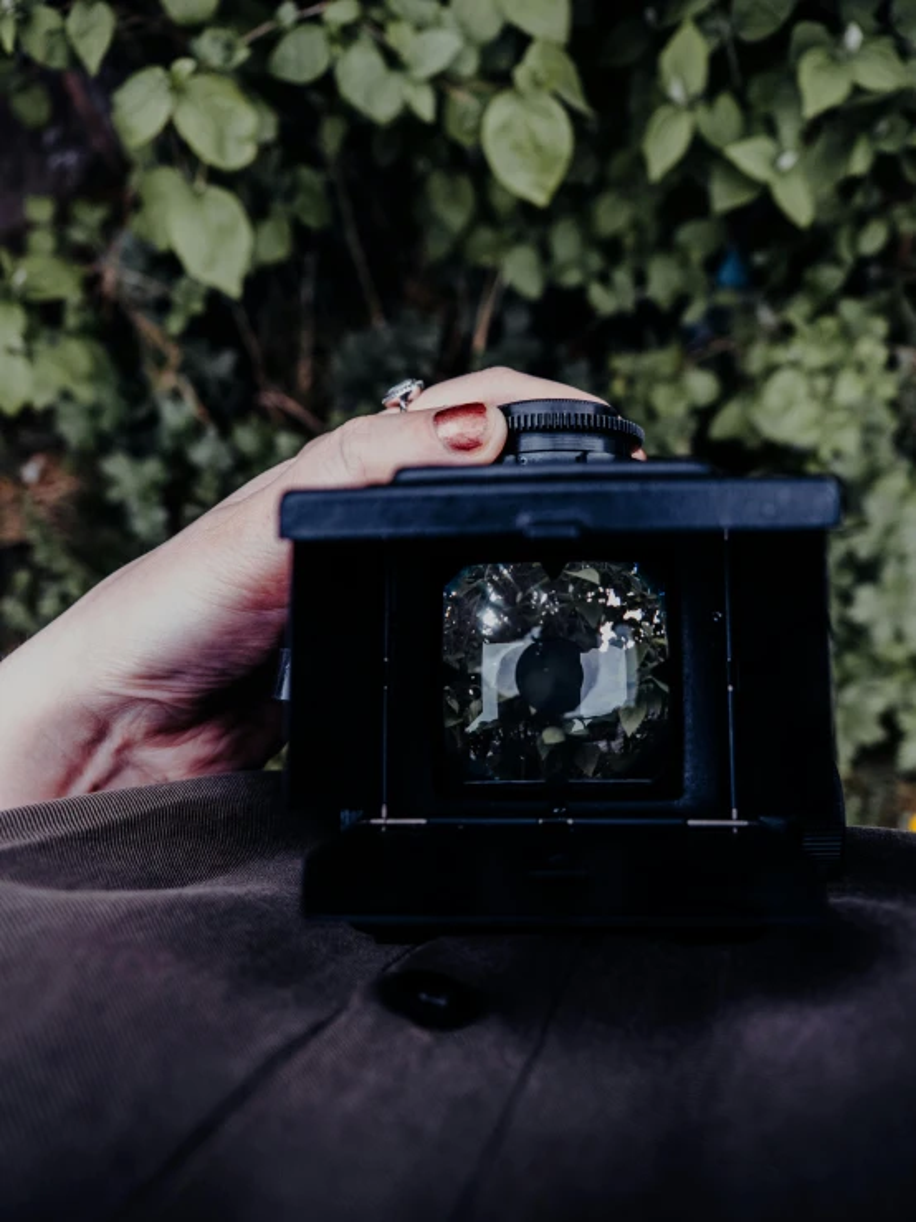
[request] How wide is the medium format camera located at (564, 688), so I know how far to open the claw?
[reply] 10.1 centimetres
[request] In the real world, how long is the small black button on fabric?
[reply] 1.7 centimetres
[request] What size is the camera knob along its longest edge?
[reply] 2.7 centimetres
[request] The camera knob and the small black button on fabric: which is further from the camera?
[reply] the camera knob
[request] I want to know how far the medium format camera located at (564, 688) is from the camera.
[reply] 28.6 centimetres
